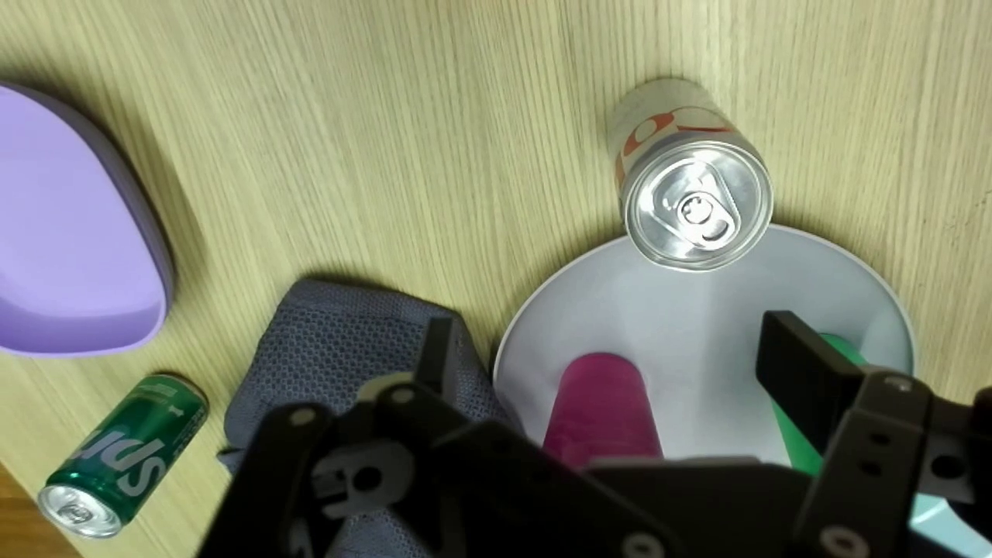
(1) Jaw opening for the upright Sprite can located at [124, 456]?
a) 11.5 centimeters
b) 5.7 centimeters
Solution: b)
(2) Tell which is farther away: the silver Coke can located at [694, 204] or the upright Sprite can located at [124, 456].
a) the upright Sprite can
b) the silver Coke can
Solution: a)
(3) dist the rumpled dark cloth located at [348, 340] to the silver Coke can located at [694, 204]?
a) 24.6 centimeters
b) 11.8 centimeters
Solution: a)
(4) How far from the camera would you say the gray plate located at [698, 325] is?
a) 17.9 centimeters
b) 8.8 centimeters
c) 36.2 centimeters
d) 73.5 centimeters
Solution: c)
